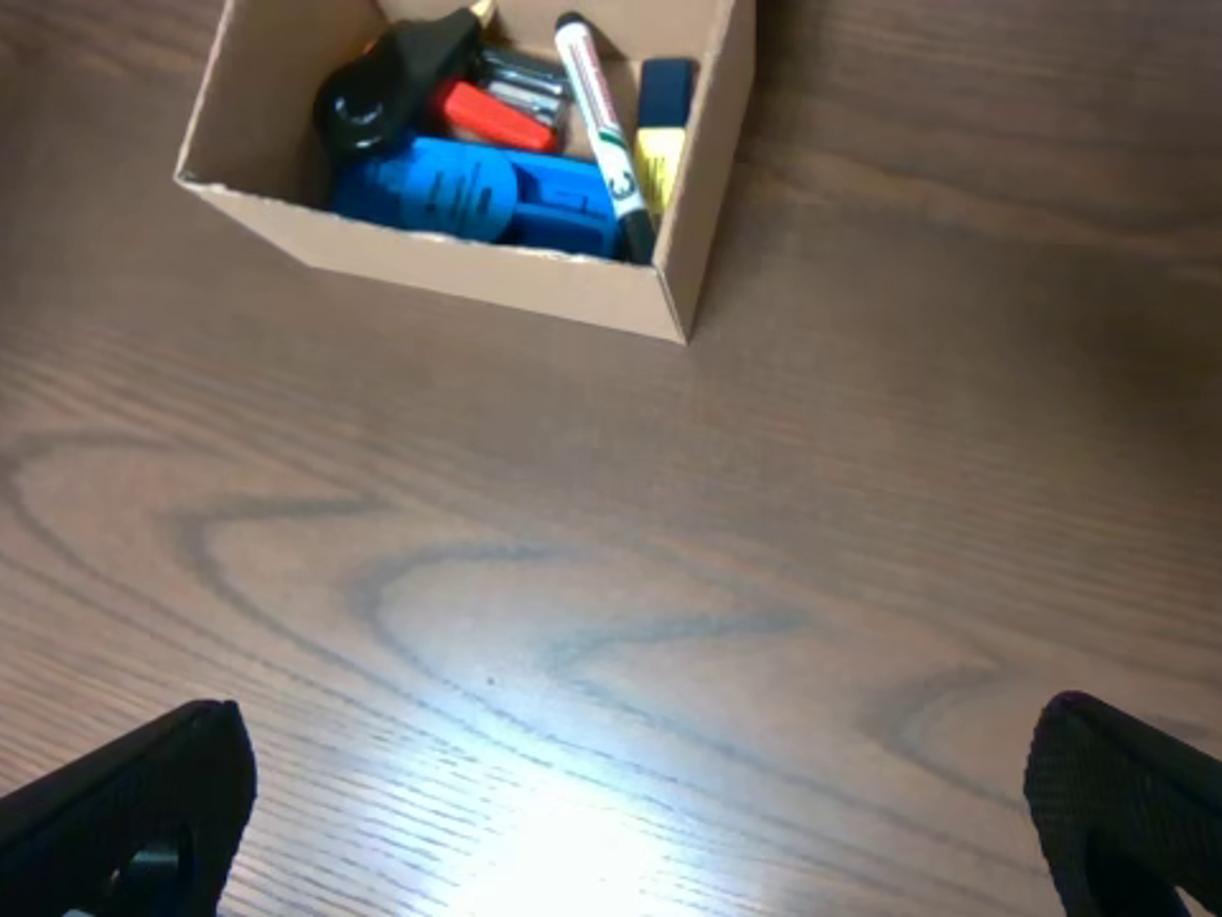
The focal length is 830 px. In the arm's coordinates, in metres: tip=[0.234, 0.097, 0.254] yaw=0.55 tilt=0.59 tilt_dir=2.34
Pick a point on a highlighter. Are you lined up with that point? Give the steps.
Highlighter: at (670, 72)
Going straight down, the gripper lands at: (724, 628)
Offset right in the image ≈ -0.020 m
Offset up in the image ≈ 0.247 m
Image right, in the arm's axes = (cos(yaw), sin(yaw)) = (cos(0.55), sin(0.55)) = (0.853, 0.523)
Image up, in the arm's axes = (-sin(yaw), cos(yaw)) = (-0.523, 0.853)
Move = offset right * image right + offset up * image up = -0.020 * (0.853, 0.523) + 0.247 * (-0.523, 0.853) = (-0.146, 0.200) m
Target = tip + move = (0.234, 0.097) + (-0.146, 0.200) = (0.088, 0.297) m
Length of the move = sqrt((-0.146)^2 + 0.200^2) = 0.248 m
Lined up (within 0.02 m)? 0.248 >= 0.02, so no
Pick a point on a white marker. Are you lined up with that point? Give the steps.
White marker: at (579, 62)
Going straight down, the gripper lands at: (724, 628)
Offset right in the image ≈ -0.058 m
Offset up in the image ≈ 0.243 m
Image right, in the arm's axes = (cos(yaw), sin(yaw)) = (cos(0.55), sin(0.55)) = (0.853, 0.523)
Image up, in the arm's axes = (-sin(yaw), cos(yaw)) = (-0.523, 0.853)
Move = offset right * image right + offset up * image up = -0.058 * (0.853, 0.523) + 0.243 * (-0.523, 0.853) = (-0.177, 0.177) m
Target = tip + move = (0.234, 0.097) + (-0.177, 0.177) = (0.057, 0.274) m
Length of the move = sqrt((-0.177)^2 + 0.177^2) = 0.250 m
Lined up (within 0.02 m)? 0.250 >= 0.02, so no
